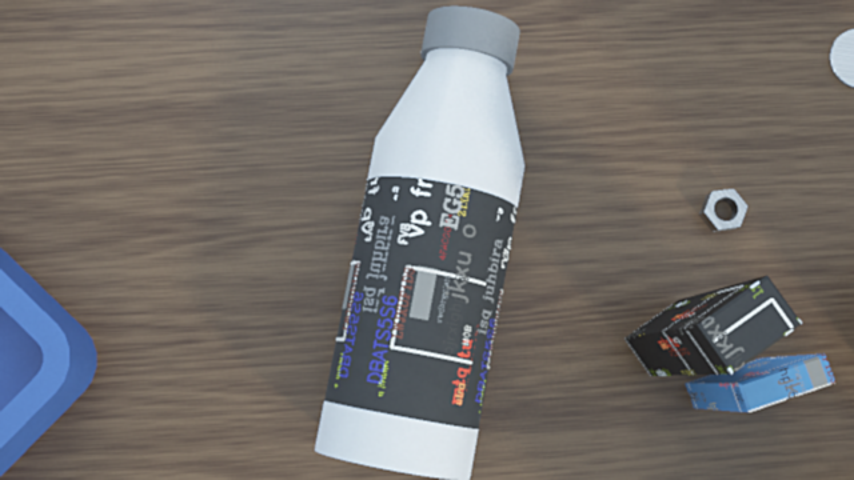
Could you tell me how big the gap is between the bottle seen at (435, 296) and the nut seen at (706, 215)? 65 millimeters
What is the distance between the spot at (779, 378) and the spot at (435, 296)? 100 millimeters
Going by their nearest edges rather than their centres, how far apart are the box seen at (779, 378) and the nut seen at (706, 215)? 44 millimeters
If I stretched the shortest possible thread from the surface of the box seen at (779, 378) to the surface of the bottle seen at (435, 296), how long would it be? 68 millimeters
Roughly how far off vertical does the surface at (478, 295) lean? 49°
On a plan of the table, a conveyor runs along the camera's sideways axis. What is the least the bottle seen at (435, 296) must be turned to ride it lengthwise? 80°
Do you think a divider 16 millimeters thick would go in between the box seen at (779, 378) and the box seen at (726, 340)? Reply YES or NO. NO
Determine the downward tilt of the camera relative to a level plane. 82°
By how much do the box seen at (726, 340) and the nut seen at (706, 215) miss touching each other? 26 millimeters
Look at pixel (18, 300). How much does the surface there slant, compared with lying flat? 1°
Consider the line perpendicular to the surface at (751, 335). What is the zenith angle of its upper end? 0°
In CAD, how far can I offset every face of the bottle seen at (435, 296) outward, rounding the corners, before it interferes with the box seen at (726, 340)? 45 millimeters
